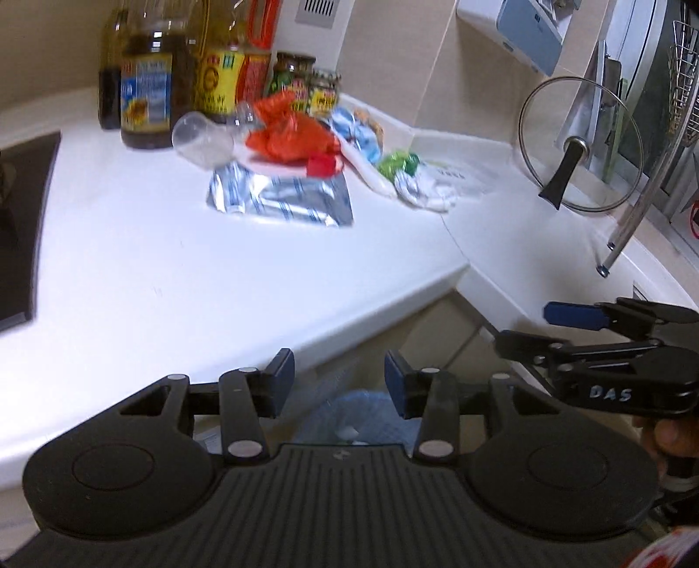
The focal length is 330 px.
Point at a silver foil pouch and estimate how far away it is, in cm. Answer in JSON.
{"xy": [239, 190], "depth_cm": 28.5}
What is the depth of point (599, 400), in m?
0.111
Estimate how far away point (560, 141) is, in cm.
64.0
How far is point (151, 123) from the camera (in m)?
0.315
